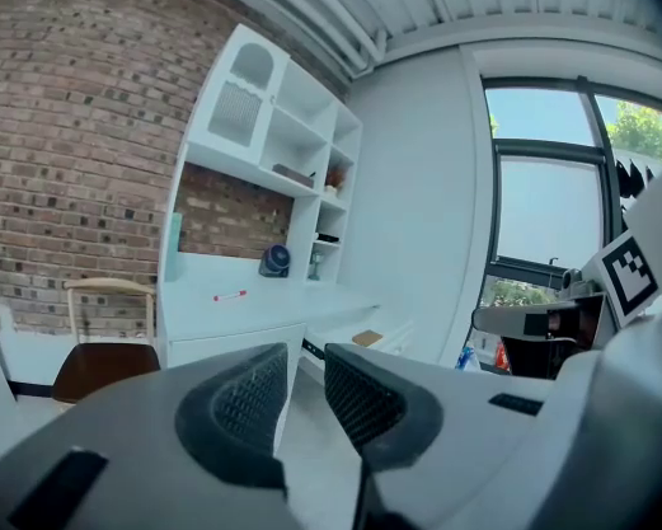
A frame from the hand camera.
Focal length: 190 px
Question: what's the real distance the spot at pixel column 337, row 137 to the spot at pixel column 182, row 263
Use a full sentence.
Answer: A straight line from the spot at pixel column 337, row 137 to the spot at pixel column 182, row 263 would be 1.356 metres long.

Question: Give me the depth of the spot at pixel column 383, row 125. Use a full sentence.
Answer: In this image, the depth of the spot at pixel column 383, row 125 is roughly 1.238 metres.

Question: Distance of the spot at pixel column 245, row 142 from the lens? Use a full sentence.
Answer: The distance from the camera to the spot at pixel column 245, row 142 comes out to 0.625 metres.

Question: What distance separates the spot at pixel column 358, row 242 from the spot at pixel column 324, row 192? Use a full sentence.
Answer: In the real scene, the spot at pixel column 358, row 242 and the spot at pixel column 324, row 192 are separated by 0.439 metres, point to point.

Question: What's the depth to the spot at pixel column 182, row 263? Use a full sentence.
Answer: The estimated depth of the spot at pixel column 182, row 263 from the camera is 0.732 metres.

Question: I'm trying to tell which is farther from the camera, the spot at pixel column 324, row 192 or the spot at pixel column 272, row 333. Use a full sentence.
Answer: Comparing the spot at pixel column 272, row 333 and the spot at pixel column 324, row 192, the more distant object is the spot at pixel column 324, row 192.

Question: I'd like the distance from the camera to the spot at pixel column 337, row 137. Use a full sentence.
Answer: Relative to the camera, the spot at pixel column 337, row 137 sits at a depth of 1.295 metres.

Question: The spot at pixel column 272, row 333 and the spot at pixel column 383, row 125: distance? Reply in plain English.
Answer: Straight-line distance, the spot at pixel column 272, row 333 to the spot at pixel column 383, row 125: 1.555 metres.

